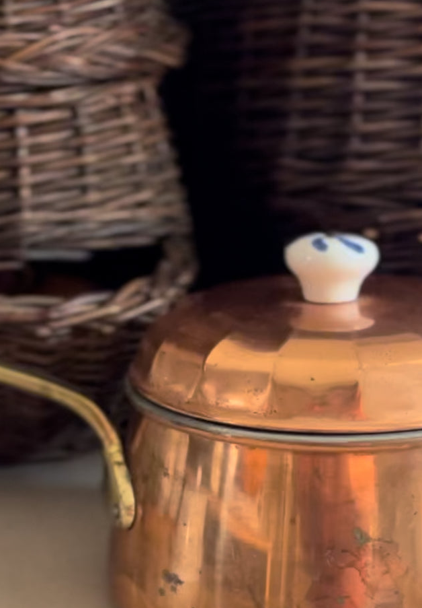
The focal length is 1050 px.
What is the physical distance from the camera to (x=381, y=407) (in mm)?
435

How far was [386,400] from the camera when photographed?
17.2 inches

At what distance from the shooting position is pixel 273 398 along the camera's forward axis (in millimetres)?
440

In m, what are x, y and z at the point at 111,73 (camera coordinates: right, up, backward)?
(-0.06, 0.13, -0.61)

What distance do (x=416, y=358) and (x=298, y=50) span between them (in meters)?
0.30

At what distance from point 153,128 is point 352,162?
0.13 metres

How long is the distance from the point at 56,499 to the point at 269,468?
273 millimetres

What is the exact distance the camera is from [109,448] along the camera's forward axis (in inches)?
20.0

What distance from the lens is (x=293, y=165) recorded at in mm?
698

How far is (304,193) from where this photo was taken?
2.31ft

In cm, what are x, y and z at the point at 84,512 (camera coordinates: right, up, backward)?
(-8, -13, -66)

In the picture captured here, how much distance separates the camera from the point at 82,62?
59 centimetres

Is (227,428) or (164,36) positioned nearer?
(227,428)

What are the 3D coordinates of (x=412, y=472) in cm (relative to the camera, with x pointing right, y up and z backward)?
(9, -7, -44)

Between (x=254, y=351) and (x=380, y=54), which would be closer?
(x=254, y=351)

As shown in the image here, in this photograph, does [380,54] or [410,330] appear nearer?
[410,330]

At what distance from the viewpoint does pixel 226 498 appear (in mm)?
448

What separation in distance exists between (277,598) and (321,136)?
0.34m

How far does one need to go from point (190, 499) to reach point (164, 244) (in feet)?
0.80

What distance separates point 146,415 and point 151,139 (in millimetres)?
226

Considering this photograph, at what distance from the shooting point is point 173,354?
1.57ft
